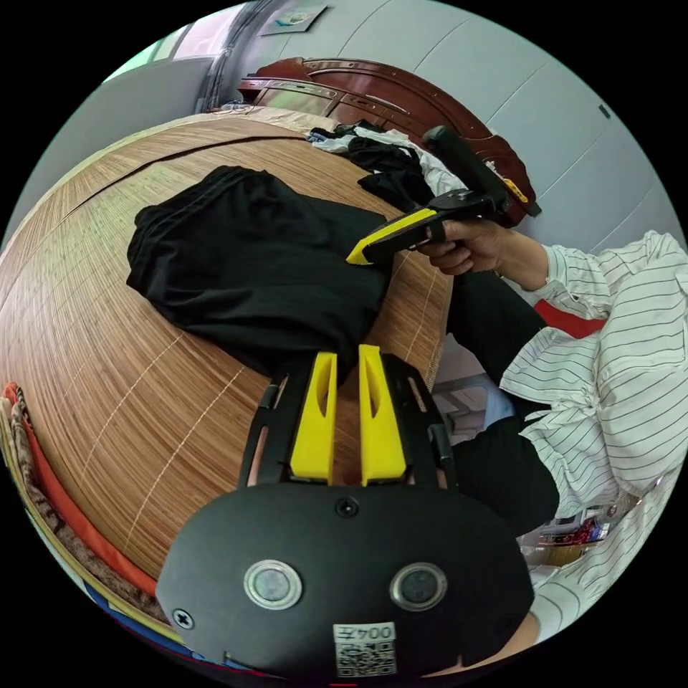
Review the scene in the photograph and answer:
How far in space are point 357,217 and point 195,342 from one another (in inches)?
17.74

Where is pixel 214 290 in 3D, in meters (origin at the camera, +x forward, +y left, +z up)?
(0.234, 0.178, 0.081)

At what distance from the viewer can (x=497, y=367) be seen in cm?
64.2

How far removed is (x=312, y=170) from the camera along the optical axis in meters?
0.575

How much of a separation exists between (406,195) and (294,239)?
69.4 centimetres

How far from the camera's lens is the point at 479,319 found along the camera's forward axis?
667 mm

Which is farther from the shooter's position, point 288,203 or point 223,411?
point 288,203

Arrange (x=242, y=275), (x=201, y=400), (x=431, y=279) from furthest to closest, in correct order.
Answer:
(x=431, y=279)
(x=242, y=275)
(x=201, y=400)

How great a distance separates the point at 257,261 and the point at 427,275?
43.3 cm

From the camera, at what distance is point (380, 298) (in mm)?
352

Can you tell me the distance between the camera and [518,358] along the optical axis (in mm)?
570

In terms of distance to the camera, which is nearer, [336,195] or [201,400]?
[201,400]

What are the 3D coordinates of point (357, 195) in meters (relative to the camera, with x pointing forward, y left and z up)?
(0.585, -0.040, 0.542)

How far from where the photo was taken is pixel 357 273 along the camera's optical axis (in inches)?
14.06

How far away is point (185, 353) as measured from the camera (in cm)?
21.2

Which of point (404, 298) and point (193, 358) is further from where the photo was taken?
point (404, 298)

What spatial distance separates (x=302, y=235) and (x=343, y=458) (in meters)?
0.382

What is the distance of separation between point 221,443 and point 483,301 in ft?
2.810

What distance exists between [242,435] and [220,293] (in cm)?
18.3

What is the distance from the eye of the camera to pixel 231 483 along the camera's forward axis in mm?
173

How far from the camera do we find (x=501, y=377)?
0.629 meters

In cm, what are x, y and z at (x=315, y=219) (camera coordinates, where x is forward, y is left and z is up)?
(37.0, 6.3, 27.4)

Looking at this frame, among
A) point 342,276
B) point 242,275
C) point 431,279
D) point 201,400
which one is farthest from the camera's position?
point 431,279
